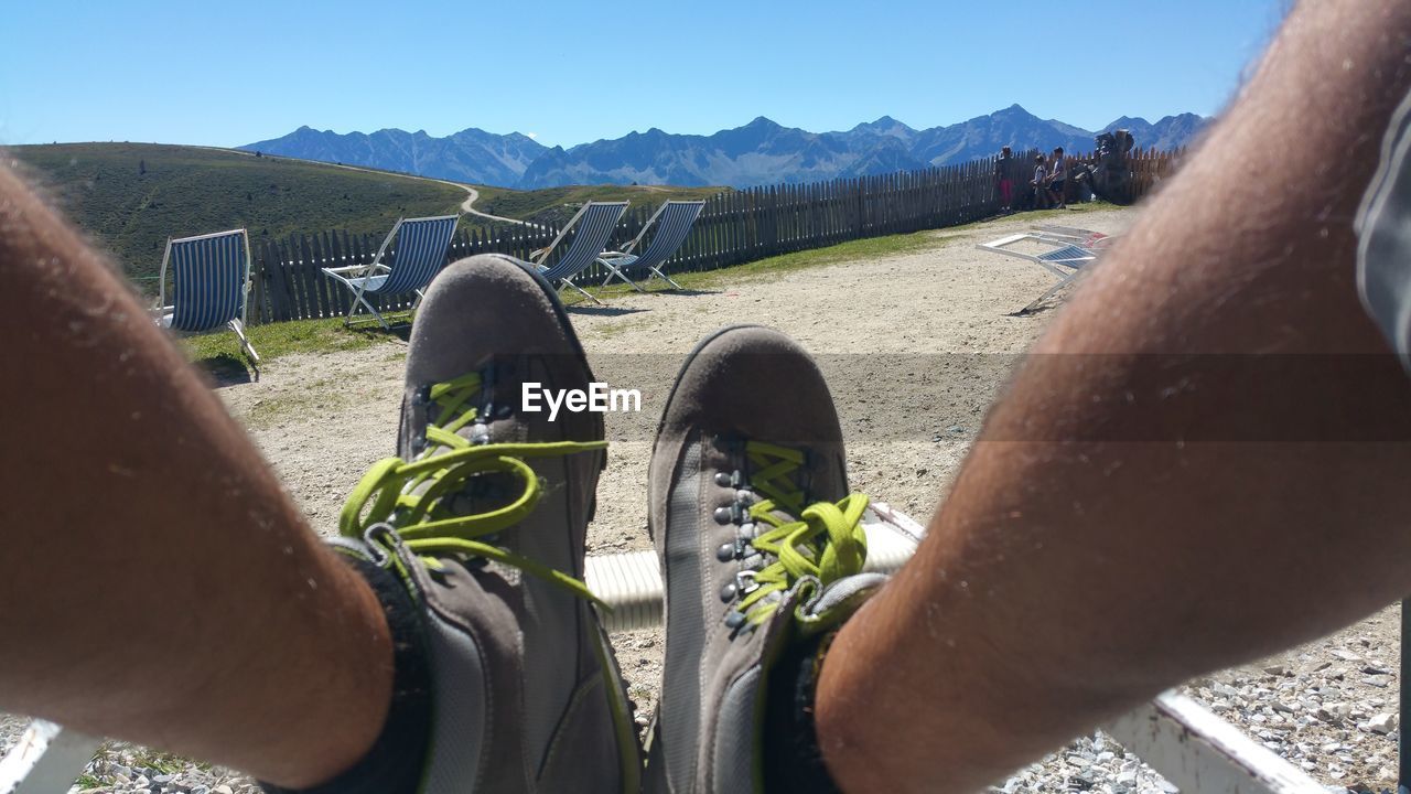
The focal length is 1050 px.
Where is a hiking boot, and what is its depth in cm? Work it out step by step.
Location: (744, 547)
Edges: (714, 789), (774, 331)
Span in the image = √((774 − 714)² + (789 − 331)²) = 462 px
Actual span ≈ 26.0 cm
Distance = focal length × actual span / span in the image = 1050 × 26.0 / 462 = 59.1 cm
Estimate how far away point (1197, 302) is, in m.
0.396
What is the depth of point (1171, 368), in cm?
39.8
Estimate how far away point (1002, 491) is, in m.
0.417
